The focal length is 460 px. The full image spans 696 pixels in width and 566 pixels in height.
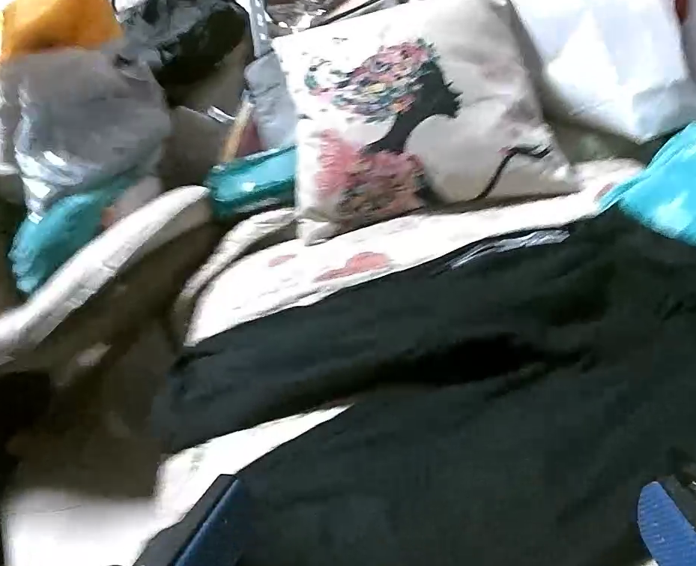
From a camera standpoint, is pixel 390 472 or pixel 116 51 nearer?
pixel 390 472

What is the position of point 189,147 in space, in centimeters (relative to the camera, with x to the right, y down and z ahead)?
(-34.9, -29.3, 92.5)

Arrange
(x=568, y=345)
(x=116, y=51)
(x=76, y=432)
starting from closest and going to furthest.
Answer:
(x=568, y=345)
(x=116, y=51)
(x=76, y=432)

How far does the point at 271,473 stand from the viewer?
0.932 feet

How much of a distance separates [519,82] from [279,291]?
43.5 centimetres

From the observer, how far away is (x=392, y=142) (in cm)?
57.3

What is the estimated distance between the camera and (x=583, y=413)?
0.255 meters

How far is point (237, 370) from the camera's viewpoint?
39.0cm

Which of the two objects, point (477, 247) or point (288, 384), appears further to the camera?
point (477, 247)

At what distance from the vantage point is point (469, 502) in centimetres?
22.3

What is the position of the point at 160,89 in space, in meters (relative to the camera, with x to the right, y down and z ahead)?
(-0.433, -0.432, 0.907)

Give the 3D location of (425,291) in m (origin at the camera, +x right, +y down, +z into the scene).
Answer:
(0.073, 0.008, 0.430)

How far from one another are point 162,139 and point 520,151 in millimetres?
699

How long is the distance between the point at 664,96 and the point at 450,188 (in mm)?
361

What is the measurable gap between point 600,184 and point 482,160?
0.589 ft

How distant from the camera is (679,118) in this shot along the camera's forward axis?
20.84 inches

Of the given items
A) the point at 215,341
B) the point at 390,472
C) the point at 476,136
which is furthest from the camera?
the point at 476,136

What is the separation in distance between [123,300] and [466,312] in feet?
1.662

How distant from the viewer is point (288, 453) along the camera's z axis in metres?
0.296

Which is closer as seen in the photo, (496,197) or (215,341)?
(215,341)

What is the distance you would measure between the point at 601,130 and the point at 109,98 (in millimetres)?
920

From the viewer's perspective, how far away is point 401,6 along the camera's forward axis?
615 mm

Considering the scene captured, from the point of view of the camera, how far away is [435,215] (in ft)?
1.952
